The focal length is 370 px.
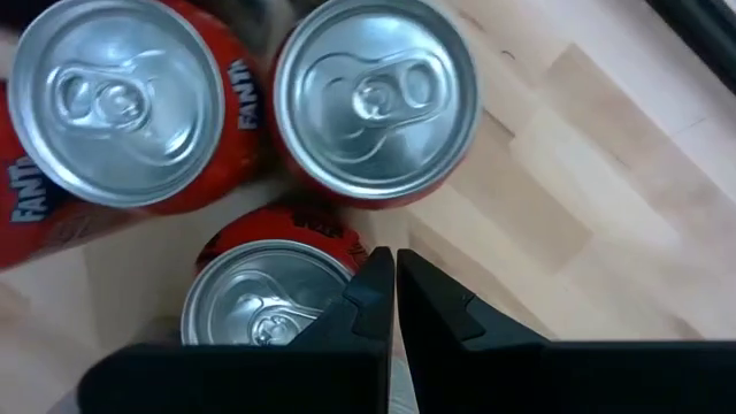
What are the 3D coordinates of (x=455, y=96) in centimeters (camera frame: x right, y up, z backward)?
(2.5, 3.0, -10.1)

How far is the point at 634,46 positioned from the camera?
26.1 centimetres

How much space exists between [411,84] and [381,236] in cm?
18.1

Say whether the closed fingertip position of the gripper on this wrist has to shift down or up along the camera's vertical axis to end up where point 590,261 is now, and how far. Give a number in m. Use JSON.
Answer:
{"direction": "down", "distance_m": 0.024}

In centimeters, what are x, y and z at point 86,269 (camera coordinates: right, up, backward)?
(-20.4, -4.7, -27.1)

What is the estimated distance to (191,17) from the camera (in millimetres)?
98

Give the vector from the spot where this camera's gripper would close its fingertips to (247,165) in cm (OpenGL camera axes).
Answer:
(-4.6, 3.1, -0.5)

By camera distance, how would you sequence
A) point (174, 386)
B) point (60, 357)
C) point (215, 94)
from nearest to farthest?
1. point (174, 386)
2. point (215, 94)
3. point (60, 357)

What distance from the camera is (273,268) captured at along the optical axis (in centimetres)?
12.0

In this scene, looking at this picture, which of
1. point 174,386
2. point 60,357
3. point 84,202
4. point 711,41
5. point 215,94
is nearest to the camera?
point 174,386

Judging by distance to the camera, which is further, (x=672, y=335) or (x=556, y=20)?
(x=672, y=335)

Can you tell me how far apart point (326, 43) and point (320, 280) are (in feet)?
0.23

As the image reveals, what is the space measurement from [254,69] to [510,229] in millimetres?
225

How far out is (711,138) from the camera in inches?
10.70

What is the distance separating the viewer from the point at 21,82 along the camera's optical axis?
3.75 inches

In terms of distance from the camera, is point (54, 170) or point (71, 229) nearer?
point (54, 170)

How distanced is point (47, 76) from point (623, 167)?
326mm

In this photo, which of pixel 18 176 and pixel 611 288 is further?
pixel 611 288

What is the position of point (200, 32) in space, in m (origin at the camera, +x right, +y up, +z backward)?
(-0.043, 0.045, -0.097)

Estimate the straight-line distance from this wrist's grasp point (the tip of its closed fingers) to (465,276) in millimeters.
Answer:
187

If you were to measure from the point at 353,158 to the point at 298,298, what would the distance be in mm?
50

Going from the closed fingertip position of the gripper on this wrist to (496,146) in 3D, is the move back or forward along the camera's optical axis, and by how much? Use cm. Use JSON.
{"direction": "forward", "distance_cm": 15.8}

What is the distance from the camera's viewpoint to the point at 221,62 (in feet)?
0.32

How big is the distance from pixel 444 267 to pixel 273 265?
0.606ft

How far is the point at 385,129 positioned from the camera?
10.1 cm

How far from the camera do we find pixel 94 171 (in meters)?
0.10

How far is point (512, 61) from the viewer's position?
259 mm
